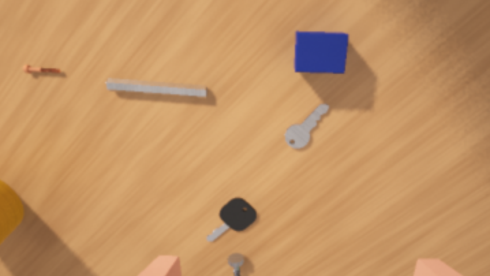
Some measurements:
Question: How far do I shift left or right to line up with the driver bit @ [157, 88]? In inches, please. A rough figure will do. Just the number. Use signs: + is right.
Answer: -4

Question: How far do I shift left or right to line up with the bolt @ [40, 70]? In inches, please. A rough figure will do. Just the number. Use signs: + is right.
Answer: -7

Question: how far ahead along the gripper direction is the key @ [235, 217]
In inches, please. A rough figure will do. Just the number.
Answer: 6

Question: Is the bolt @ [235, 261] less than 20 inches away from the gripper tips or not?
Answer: Yes

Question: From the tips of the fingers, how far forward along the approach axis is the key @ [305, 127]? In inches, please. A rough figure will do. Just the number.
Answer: 6

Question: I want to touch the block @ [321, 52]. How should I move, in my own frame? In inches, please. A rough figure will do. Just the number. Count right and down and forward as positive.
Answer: (1, -2, 5)

